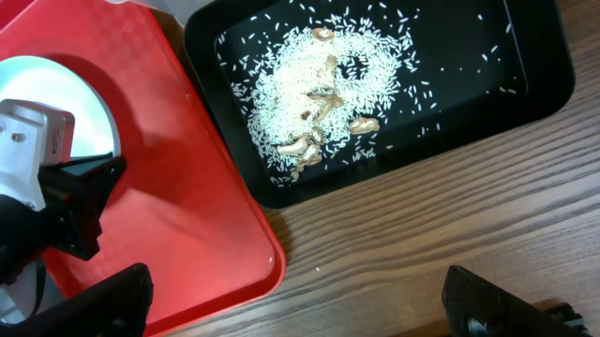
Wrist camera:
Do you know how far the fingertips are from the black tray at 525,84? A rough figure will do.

11 inches.

